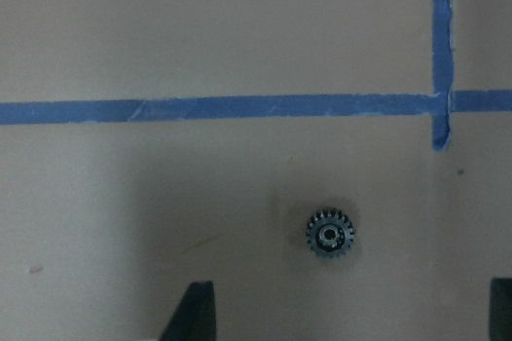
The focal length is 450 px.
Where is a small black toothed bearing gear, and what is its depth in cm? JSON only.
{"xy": [329, 227], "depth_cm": 20.7}
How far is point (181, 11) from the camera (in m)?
0.20
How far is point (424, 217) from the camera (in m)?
0.21
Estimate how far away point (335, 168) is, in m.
0.21
